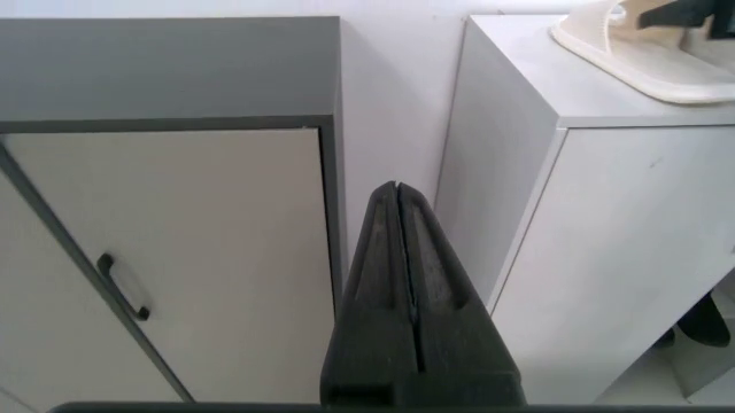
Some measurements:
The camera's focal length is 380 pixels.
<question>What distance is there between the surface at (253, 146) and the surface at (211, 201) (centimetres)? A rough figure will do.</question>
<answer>6 cm</answer>
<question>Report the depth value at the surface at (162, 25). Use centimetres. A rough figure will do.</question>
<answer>41 cm</answer>
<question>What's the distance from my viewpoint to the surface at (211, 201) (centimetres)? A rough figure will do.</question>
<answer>29 cm</answer>
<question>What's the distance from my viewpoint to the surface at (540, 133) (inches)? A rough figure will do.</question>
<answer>11 in</answer>
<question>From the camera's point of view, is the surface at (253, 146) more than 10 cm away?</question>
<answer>yes</answer>
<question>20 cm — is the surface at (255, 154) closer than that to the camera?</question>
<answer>no</answer>
